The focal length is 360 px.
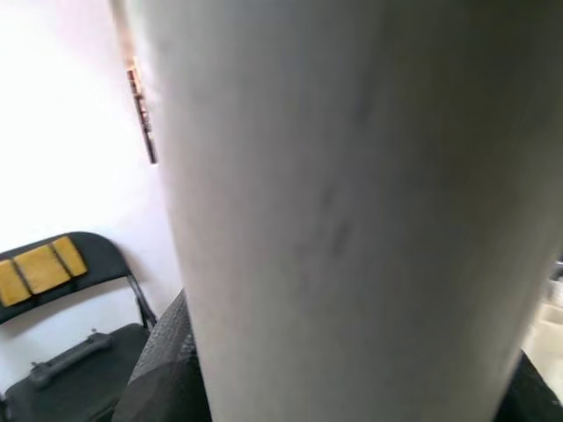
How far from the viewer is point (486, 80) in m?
0.040

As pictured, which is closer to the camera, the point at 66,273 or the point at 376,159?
the point at 376,159

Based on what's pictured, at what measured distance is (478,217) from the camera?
4.7 cm

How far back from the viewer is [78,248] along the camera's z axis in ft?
3.155

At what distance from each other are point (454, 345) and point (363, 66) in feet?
0.143

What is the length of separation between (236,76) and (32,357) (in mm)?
1143

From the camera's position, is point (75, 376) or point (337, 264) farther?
point (75, 376)

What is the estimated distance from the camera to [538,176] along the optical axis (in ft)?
0.153

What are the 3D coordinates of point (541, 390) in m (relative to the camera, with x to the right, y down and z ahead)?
(0.046, 0.033, 0.064)

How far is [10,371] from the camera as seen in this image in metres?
0.870

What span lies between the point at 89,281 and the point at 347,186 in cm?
110.6

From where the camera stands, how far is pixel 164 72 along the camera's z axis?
0.047m

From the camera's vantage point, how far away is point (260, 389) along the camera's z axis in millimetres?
60

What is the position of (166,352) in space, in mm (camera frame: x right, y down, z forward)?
(-22, 27, 65)

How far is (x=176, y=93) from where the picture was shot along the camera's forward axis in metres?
0.047

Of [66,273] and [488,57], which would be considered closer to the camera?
[488,57]

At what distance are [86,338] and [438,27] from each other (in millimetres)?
1166

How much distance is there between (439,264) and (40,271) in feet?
3.473

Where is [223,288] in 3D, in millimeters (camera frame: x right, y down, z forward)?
(-9, 12, 55)

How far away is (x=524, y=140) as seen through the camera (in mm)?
44

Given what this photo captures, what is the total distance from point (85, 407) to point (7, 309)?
300 mm
